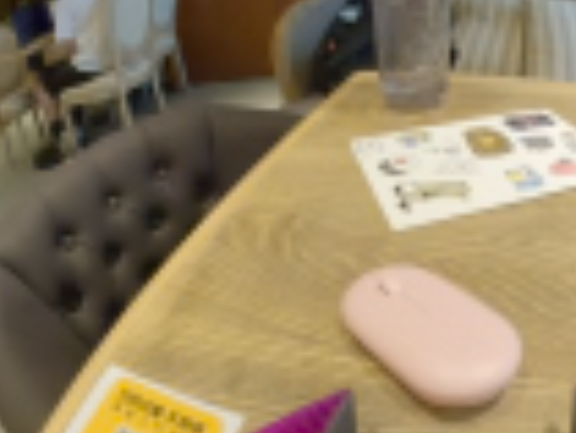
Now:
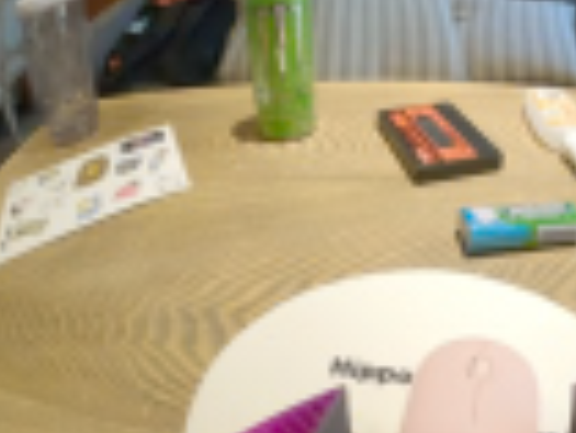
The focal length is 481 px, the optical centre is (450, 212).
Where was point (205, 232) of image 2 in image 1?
out of view
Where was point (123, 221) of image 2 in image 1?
out of view
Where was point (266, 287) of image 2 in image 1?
out of view
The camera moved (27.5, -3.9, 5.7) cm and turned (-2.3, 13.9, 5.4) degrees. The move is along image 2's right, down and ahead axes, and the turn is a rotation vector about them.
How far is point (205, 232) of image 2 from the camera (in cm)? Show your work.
In image 1: out of view, so can't triangulate
Depth ≈ 31.8 cm
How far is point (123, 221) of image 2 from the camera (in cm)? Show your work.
In image 1: out of view, so can't triangulate
Depth ≈ 31.9 cm
